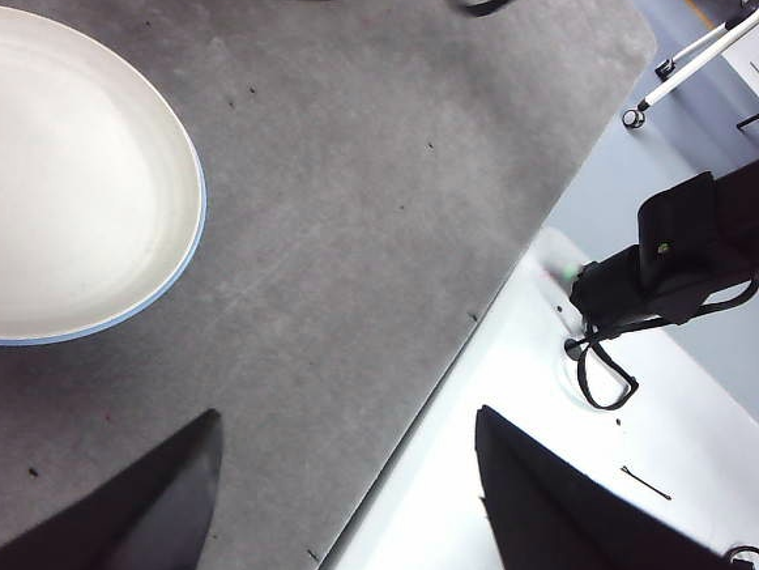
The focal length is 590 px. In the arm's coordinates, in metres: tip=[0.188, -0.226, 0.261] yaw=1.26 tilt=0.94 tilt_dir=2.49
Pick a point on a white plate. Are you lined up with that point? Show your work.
White plate: at (42, 164)
Where the gripper would land if lowered straight down: (169, 540)
Offset right in the picture ≈ -0.100 m
Offset up in the picture ≈ 0.176 m
Picture right, in the arm's axes = (cos(yaw), sin(yaw)) = (cos(1.26), sin(1.26)) = (0.306, 0.952)
Picture up, in the arm's axes = (-sin(yaw), cos(yaw)) = (-0.952, 0.306)
Move = offset right × picture right + offset up × picture up = -0.100 × (0.306, 0.952) + 0.176 × (-0.952, 0.306) = (-0.198, -0.041) m
Goal = tip + move = (0.188, -0.226) + (-0.198, -0.041) = (-0.010, -0.267) m
Length of the move = √((-0.198)² + (-0.041)²) = 0.202 m
Lined up (within 0.02 m)? 0.202 ≥ 0.02, so no
